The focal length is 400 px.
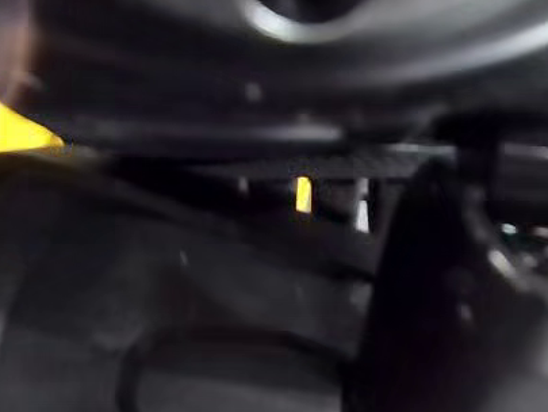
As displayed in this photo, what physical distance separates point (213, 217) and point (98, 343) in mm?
42

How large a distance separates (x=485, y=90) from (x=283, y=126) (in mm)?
26

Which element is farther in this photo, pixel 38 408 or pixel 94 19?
pixel 38 408

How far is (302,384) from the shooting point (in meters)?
0.09

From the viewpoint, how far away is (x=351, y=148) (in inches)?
2.45

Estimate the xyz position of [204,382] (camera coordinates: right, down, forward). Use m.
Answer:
(-0.015, 0.040, 0.089)

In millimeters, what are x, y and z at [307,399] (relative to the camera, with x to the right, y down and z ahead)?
(7, 42, 85)

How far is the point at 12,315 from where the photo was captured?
10.1 centimetres

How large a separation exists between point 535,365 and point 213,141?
0.05 m

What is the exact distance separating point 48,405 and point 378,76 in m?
0.10

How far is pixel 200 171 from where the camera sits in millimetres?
88

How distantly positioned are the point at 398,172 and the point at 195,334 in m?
0.06

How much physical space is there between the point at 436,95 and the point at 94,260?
0.08 metres

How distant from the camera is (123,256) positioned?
0.10 metres

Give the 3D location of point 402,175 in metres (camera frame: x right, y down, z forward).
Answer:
(0.022, -0.005, 0.069)

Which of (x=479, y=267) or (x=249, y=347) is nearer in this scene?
(x=479, y=267)

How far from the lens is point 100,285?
9.8 cm

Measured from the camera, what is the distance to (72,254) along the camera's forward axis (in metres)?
0.10

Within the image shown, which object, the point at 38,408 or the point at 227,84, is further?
the point at 38,408

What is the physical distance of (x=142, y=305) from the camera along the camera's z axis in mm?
94

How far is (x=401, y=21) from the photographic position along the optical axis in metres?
0.05
